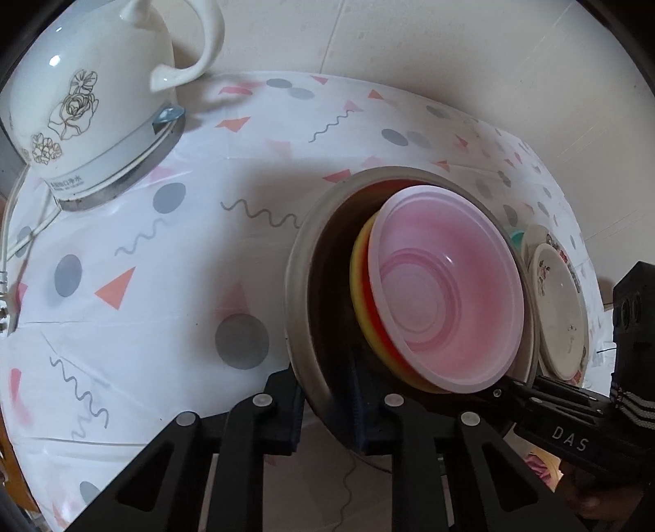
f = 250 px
> How far back from the lens is the counter seen at (x=172, y=262)?
a: 0.134 m b: 0.212 m
a
> what is distance of the metal basin seen at (x=297, y=287) to the camera
a: 0.099 m b: 0.057 m
a
> What's the distance to the spot at (x=373, y=410) from the camera position?
a: 0.149 m b: 0.073 m c: 0.036 m
b
> What's the range from the camera to the spot at (x=359, y=128)?
a: 0.065 m b: 0.119 m c: 0.401 m d: 0.219 m
d
